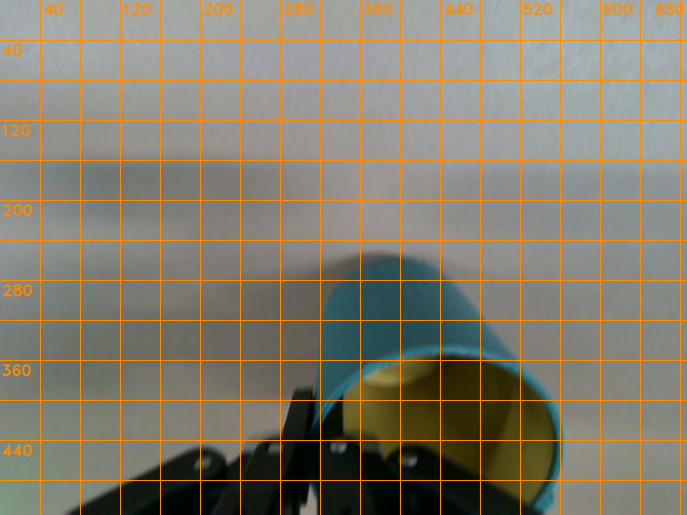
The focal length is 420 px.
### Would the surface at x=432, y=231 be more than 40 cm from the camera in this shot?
no

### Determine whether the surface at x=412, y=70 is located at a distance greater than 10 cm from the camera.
yes

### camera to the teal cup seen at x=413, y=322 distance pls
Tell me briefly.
Estimated at 13 cm.

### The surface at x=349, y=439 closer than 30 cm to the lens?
yes

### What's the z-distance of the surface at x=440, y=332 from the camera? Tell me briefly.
Close to 12 cm.

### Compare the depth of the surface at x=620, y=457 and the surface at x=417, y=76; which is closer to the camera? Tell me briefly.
Closer: the surface at x=417, y=76

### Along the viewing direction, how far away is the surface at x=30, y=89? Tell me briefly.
Somewhere near 20 cm.

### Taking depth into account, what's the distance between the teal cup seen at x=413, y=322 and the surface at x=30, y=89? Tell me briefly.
Close to 21 cm.

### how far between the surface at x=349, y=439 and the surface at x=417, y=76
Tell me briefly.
Looks like 16 cm.

